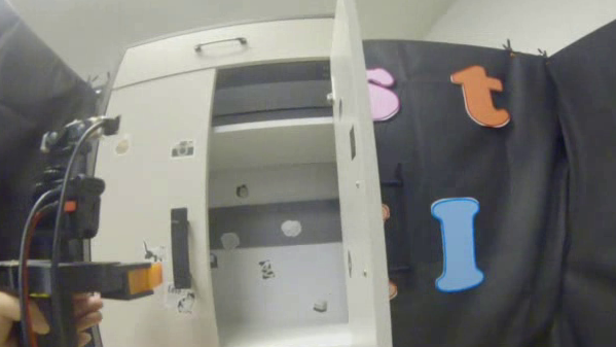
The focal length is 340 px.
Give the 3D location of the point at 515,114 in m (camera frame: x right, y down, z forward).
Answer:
(0.658, -0.257, 0.915)

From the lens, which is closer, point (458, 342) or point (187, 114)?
point (187, 114)

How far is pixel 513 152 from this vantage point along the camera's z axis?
89.2cm

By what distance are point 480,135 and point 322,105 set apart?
49.5cm

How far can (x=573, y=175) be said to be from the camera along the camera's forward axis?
0.80m

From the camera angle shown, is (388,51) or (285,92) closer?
(285,92)

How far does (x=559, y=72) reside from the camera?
86.2 cm

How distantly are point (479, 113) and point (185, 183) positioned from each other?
872 millimetres

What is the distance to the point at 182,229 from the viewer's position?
0.49 m

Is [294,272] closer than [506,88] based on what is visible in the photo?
Yes

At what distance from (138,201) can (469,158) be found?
86.9 centimetres

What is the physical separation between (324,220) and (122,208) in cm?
48.2

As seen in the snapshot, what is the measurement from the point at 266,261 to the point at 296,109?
0.44m

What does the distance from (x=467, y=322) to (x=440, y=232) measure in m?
0.33

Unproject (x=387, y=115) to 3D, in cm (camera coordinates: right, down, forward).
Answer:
(23.0, -20.3, 96.1)

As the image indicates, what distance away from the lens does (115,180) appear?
0.53 meters

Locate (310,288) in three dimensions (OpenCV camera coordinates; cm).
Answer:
(0.1, 31.9, 76.3)

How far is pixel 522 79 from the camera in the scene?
36.44 inches

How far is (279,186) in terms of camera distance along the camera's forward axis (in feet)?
2.73

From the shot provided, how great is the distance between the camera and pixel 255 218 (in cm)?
80.9

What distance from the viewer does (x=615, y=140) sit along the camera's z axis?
2.084ft
